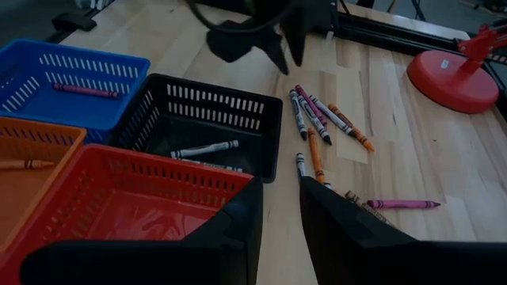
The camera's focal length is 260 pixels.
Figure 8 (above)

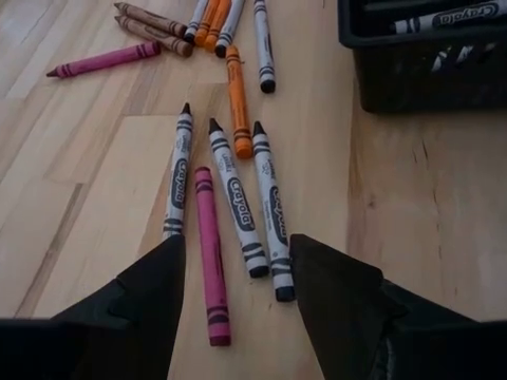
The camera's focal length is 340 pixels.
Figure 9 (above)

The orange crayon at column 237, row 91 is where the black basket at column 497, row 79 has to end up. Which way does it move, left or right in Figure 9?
left
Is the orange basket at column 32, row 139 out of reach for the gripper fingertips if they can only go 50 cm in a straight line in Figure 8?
nope
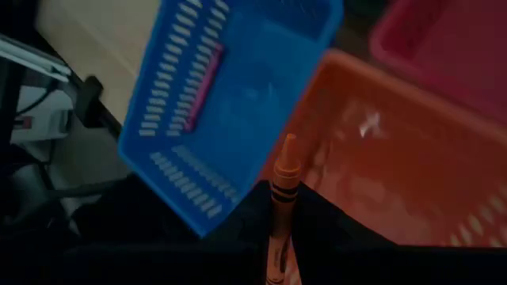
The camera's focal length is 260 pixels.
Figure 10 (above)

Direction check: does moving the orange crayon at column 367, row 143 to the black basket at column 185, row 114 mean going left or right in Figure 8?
left
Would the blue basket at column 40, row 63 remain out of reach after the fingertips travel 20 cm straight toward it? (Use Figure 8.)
yep
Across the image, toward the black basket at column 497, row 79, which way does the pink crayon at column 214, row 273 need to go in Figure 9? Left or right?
right
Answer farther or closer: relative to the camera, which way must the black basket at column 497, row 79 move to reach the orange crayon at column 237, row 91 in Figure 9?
farther
